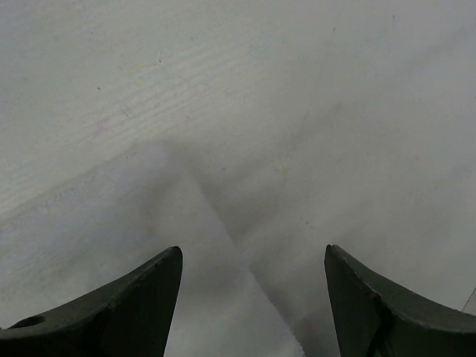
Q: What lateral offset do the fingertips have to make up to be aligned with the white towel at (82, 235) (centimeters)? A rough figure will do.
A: 10 centimeters left.
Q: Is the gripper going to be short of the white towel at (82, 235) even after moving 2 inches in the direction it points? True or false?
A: False.
